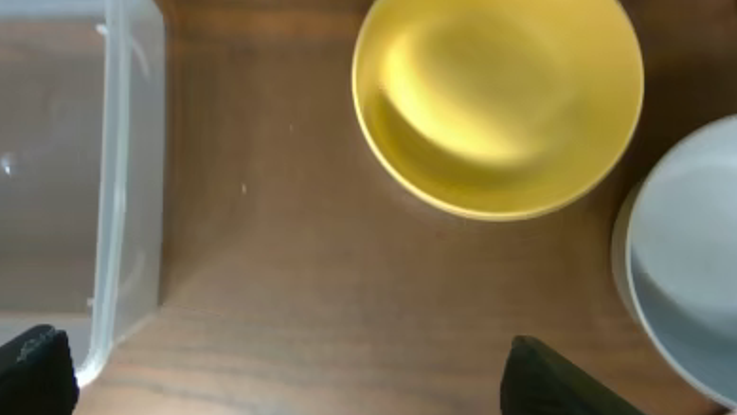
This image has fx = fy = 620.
Judging by eye, the spot at pixel [667, 296] is 30.7 cm from the camera.
Relative to the camera, the spot at pixel [273, 196] is deeper than the spot at pixel [105, 222] by 9.6 cm.
The z-distance from the camera to the spot at pixel [645, 406] is 30.7 cm.
The distance between the lens and the spot at pixel [38, 396] is 8.1 cm.
The distance between the lens and the spot at pixel [161, 379] is 29.9 cm.
Going straight from the spot at pixel [273, 196] to the spot at pixel [105, 222] covers 10.7 cm.
Looking through the camera, the spot at pixel [305, 298] is about 30.3 cm away.
